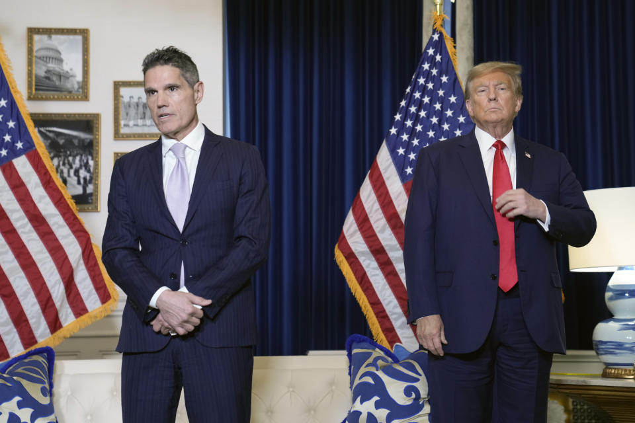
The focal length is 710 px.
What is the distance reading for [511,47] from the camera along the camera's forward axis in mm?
4688

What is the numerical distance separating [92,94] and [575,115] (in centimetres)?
313

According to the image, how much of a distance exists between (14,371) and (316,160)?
7.92 ft

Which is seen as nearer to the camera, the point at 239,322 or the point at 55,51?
the point at 239,322

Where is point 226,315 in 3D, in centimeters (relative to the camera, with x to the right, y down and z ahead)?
(-25, 29, 196)

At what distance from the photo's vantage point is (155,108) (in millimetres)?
2088

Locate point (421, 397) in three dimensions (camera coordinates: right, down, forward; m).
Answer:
(0.40, 0.71, 2.68)

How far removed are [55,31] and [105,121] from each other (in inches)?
26.1

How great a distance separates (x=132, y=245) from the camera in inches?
81.4

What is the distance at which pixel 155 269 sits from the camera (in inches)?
78.4

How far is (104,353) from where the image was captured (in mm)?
4352

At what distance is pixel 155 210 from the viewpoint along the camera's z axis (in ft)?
6.63

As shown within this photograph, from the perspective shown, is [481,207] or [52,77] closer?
[481,207]

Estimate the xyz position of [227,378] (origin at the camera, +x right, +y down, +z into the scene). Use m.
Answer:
(-0.25, 0.45, 1.92)

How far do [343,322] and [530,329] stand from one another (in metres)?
2.54

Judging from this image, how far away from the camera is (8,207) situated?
330cm

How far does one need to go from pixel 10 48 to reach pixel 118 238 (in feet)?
9.97

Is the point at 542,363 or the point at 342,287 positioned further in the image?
the point at 342,287

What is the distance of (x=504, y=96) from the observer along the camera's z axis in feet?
7.60

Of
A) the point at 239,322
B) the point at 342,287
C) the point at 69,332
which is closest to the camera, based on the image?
the point at 239,322

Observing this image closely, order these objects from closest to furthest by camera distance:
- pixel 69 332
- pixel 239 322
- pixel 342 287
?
1. pixel 239 322
2. pixel 69 332
3. pixel 342 287

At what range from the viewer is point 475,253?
2.14 meters

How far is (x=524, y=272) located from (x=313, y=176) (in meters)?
2.59
